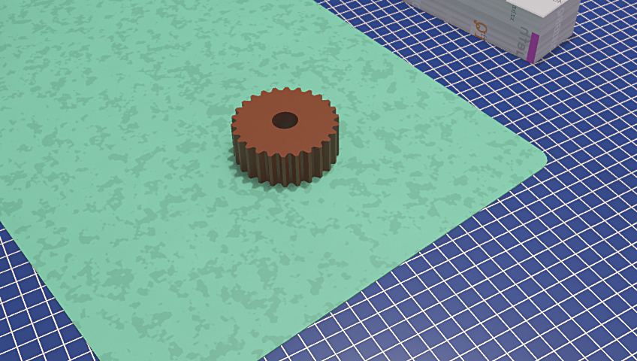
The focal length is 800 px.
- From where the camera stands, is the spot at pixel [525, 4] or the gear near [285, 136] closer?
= gear near [285, 136]
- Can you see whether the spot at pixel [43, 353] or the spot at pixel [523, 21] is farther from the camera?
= spot at pixel [523, 21]
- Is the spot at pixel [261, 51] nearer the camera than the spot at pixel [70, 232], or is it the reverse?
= spot at pixel [70, 232]
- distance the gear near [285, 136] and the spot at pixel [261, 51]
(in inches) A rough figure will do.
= 5
